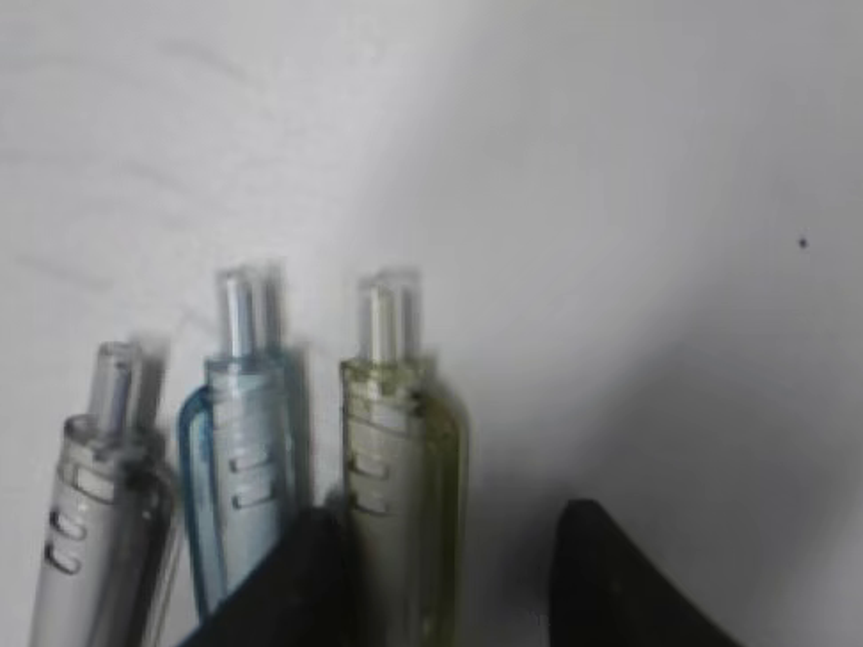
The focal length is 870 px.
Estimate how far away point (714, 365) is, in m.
0.099
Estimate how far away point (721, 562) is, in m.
0.105
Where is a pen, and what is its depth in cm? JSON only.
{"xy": [112, 498], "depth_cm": 10.3}
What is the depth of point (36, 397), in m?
0.101
